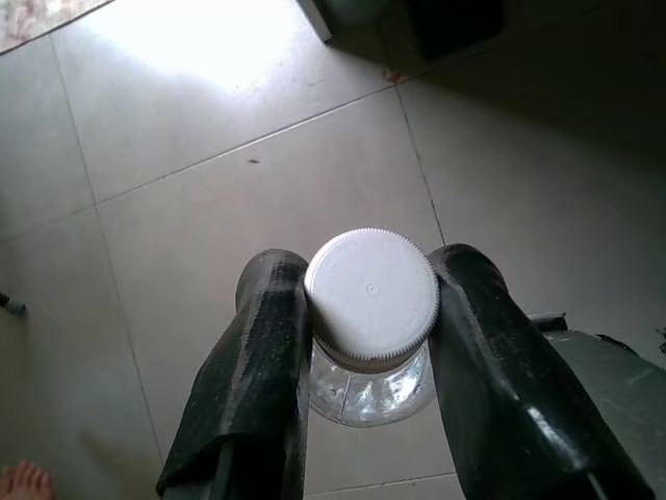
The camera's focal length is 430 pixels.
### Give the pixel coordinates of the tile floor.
209,188

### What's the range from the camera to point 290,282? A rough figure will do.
8 cm.

